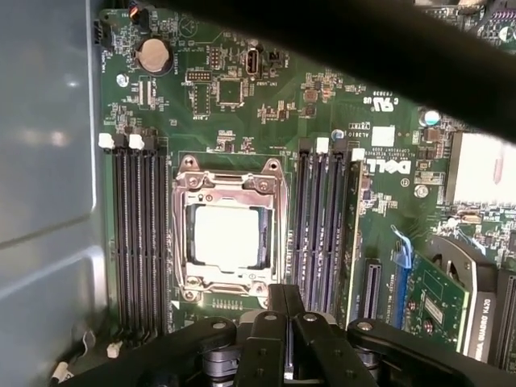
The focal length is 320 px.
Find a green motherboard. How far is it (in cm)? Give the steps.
Pixel: (323, 168)
Opposite edges: (105, 173), (482, 181)
Apparent size = √((482 - 105)² + (181 - 173)²) = 377 px
Real size ≈ 23.7 cm
Distance = focal length × real size / apparent size = 320 × 23.7 / 377 = 20.1 cm
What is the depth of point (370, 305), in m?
0.207
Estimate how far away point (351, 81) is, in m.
0.192
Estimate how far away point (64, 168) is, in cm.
18.8
